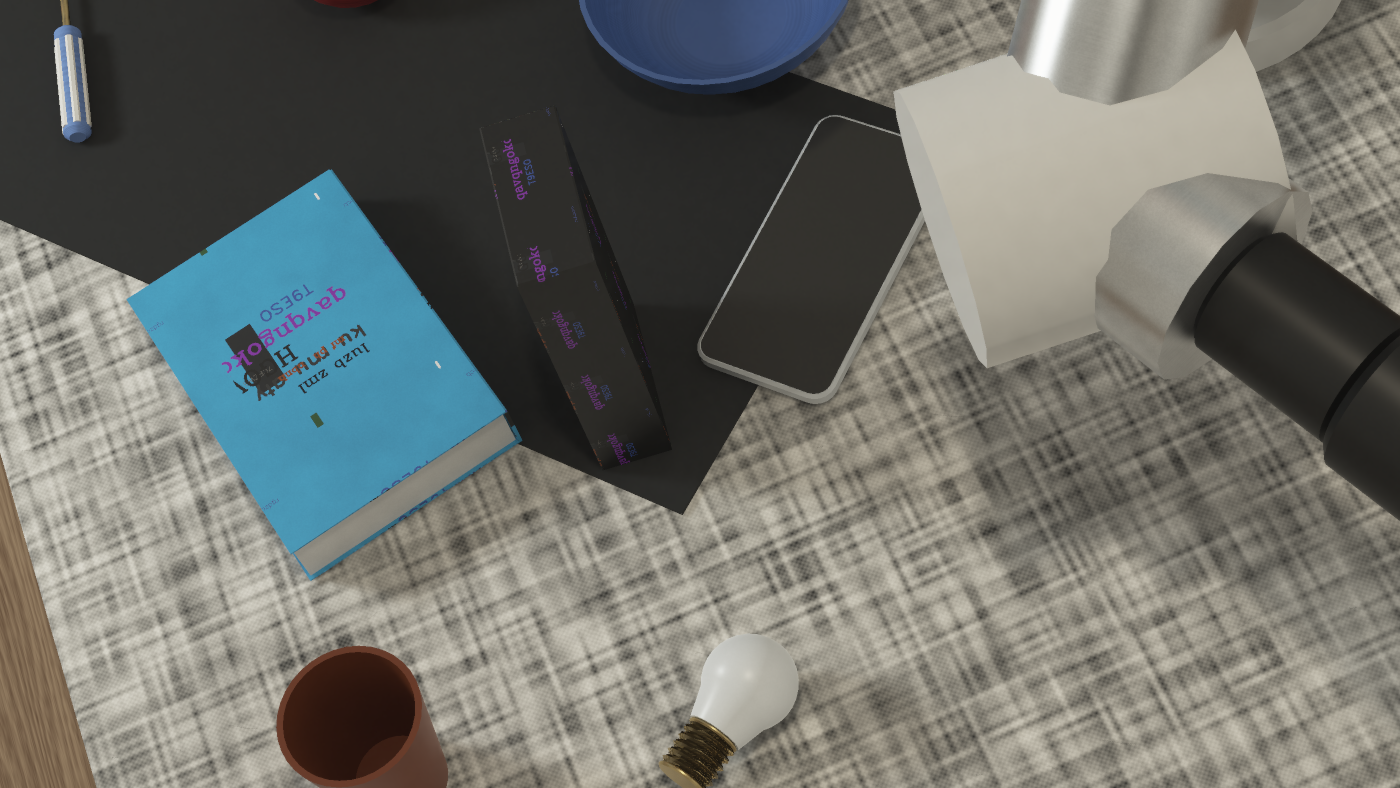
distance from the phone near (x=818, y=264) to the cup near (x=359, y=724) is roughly thirty-one centimetres
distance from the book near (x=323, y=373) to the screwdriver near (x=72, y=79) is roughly twenty-six centimetres
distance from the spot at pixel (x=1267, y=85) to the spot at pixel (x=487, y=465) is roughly forty-three centimetres
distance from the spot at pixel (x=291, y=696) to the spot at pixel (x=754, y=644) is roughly twenty centimetres
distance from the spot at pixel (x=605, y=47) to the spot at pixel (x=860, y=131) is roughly fourteen centimetres
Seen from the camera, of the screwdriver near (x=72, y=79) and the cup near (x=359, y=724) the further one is the screwdriver.
